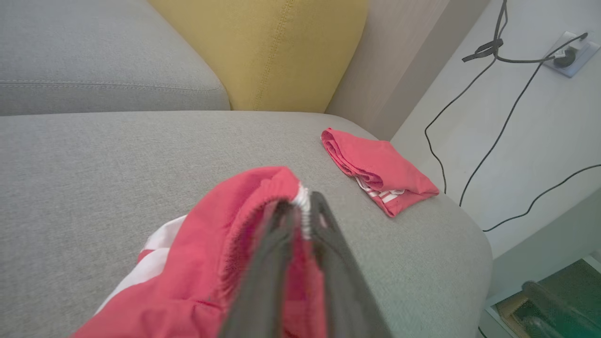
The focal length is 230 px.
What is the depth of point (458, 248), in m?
0.364
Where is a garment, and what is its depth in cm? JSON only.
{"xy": [368, 160], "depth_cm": 38.5}
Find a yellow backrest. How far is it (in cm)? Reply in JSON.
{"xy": [276, 45], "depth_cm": 52.2}
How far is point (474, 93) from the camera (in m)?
0.730
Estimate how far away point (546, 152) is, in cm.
63.5
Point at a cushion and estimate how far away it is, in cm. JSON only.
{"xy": [107, 172], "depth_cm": 21.5}
